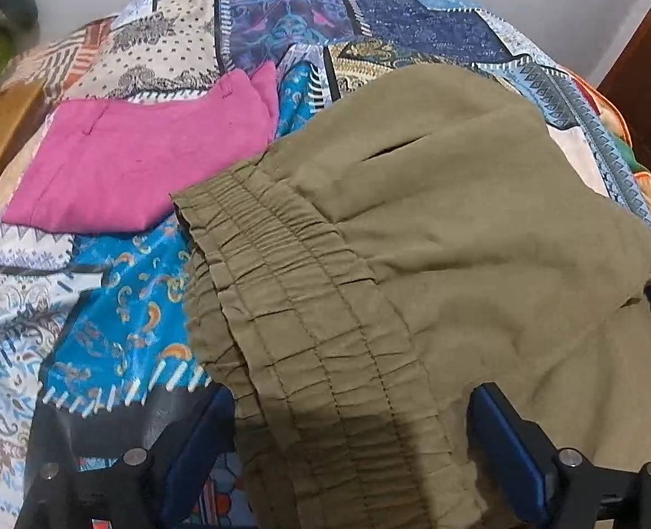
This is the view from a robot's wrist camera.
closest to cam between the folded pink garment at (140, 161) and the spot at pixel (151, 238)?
spot at pixel (151, 238)

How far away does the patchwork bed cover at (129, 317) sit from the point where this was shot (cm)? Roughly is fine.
16

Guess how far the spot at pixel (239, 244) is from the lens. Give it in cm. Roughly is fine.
14

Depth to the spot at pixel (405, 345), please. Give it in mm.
104

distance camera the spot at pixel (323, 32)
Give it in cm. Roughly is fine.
37

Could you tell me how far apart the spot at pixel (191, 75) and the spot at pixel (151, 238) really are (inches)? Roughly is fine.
10

